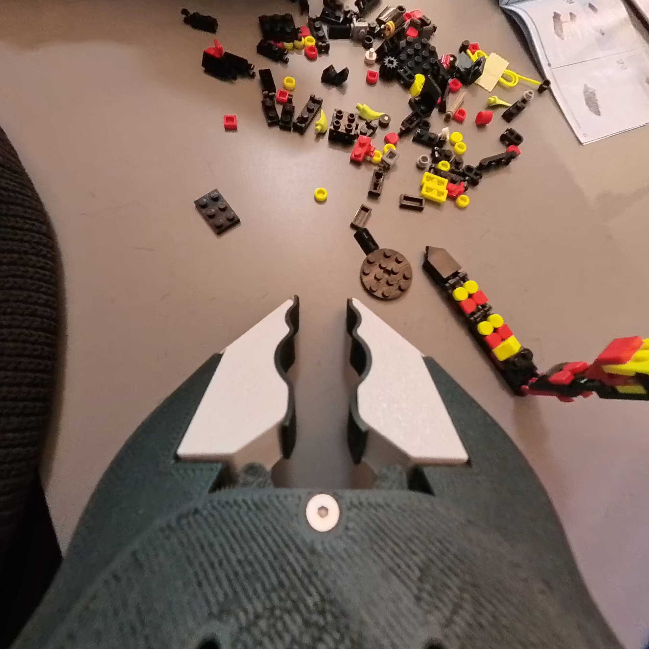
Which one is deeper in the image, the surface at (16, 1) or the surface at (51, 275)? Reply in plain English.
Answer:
The surface at (16, 1).
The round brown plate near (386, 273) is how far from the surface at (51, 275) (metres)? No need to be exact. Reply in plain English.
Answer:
Around 0.18 m, point to point.
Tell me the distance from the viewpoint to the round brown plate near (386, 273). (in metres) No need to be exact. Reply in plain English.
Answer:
0.17 m.
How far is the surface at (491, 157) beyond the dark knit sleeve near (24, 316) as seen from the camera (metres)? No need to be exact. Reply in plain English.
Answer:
It's 0.05 m farther away.
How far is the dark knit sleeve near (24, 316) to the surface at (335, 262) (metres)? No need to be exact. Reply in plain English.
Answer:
Somewhere around 0.16 m.
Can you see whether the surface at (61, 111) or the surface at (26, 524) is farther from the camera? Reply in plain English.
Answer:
It would be the surface at (61, 111).
